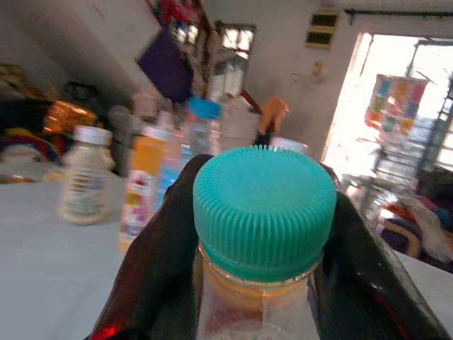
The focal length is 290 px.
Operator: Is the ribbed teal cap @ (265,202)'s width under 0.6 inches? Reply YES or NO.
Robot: NO
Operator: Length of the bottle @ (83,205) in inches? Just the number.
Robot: 5.5
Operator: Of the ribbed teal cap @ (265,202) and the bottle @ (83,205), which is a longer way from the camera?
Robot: bottle
